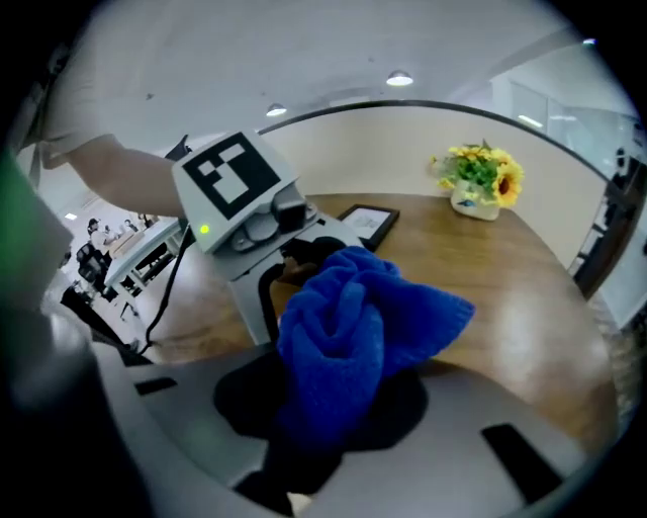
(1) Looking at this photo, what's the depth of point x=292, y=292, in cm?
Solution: 20.8 cm
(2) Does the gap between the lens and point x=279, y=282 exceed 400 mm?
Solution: No
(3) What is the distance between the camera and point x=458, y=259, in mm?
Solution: 192 mm
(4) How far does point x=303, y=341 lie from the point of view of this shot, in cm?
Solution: 7.2 cm
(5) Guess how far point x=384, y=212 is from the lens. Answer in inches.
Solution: 12.2 in
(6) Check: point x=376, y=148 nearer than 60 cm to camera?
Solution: Yes
